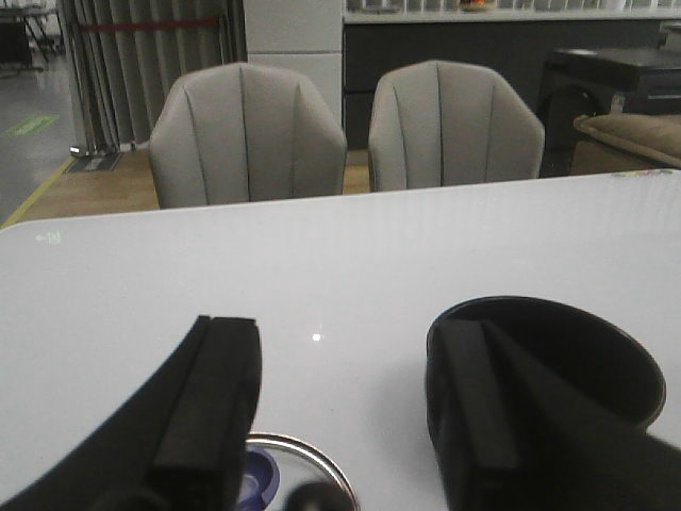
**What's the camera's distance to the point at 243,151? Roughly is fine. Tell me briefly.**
1.4 m, roughly.

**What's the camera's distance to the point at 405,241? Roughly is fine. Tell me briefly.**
0.8 m, roughly.

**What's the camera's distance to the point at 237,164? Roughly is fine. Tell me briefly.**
1.4 m, roughly.

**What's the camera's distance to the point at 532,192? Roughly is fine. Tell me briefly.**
1.0 m, roughly.

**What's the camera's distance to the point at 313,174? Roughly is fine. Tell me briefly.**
1.3 m, roughly.

